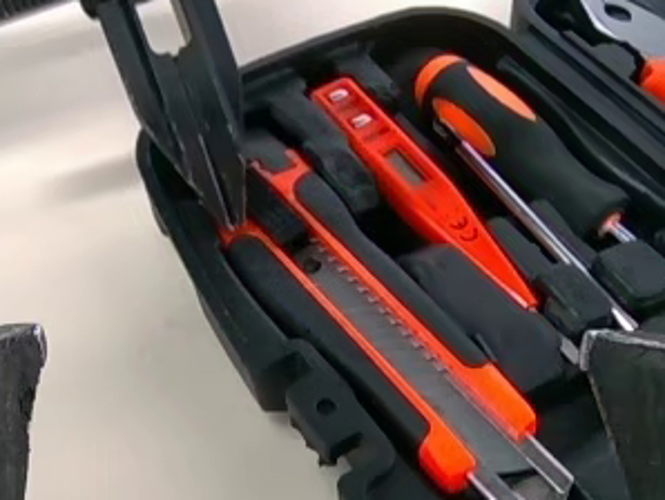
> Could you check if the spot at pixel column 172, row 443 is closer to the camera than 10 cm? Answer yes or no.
No
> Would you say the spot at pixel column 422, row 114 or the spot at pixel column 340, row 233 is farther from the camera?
The spot at pixel column 422, row 114
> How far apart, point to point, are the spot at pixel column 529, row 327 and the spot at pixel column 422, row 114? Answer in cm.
Approx. 9 cm
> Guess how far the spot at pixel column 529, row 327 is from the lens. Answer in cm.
Approx. 24 cm
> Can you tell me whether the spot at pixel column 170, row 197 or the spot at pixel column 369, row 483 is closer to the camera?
The spot at pixel column 369, row 483
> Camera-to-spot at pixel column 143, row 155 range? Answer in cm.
Approx. 27 cm
